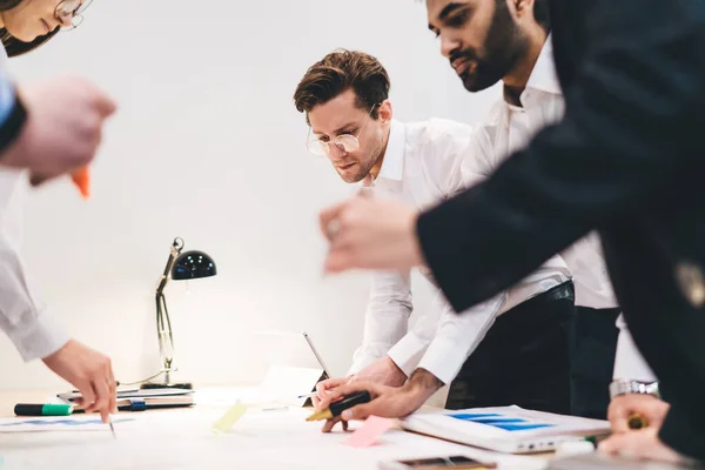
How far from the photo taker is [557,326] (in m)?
2.02

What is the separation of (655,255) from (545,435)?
582 millimetres

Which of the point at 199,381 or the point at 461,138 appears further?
the point at 199,381

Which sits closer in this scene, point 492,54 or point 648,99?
point 648,99

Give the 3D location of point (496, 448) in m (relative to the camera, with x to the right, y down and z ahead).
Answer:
(0.23, 0.34, 1.18)

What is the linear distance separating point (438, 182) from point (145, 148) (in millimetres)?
1232

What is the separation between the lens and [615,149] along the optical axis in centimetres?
62

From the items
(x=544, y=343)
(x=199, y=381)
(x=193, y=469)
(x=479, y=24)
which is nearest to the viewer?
(x=193, y=469)

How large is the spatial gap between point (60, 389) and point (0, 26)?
1.43 metres

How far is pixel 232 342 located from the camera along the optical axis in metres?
2.98

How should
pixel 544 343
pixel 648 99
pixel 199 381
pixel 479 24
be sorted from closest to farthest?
1. pixel 648 99
2. pixel 479 24
3. pixel 544 343
4. pixel 199 381

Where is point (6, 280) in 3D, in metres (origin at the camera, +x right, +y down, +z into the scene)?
(-0.70, 0.09, 1.48)

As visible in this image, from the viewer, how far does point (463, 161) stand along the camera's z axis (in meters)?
1.98

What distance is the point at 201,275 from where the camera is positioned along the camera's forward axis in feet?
8.32

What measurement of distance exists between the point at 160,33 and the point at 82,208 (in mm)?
778

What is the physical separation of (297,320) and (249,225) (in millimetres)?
448

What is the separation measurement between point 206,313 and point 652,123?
2.53m

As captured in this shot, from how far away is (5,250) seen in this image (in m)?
1.48

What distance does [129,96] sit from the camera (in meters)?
2.94

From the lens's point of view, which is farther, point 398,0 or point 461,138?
point 398,0

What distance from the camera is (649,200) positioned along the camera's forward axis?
0.66 m

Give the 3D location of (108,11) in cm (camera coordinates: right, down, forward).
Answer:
(-97, -89, 293)

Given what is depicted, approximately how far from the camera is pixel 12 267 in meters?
1.49
